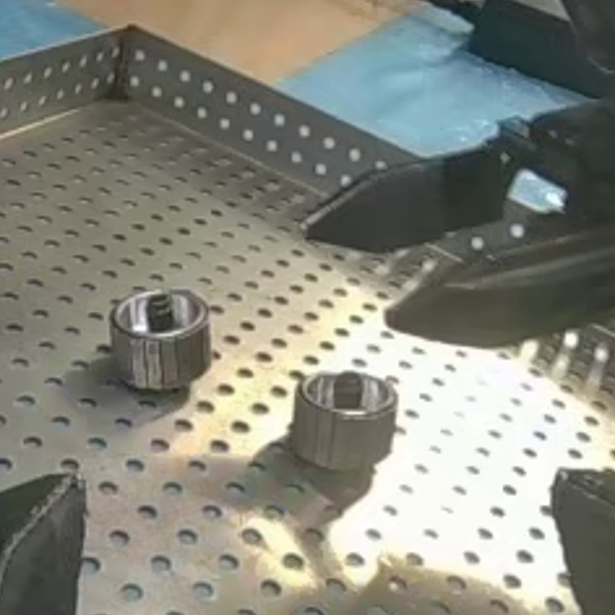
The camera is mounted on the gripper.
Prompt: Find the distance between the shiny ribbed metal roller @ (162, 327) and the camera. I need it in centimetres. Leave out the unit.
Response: 34.5

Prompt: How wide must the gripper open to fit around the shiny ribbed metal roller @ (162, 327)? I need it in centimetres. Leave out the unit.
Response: 3.2

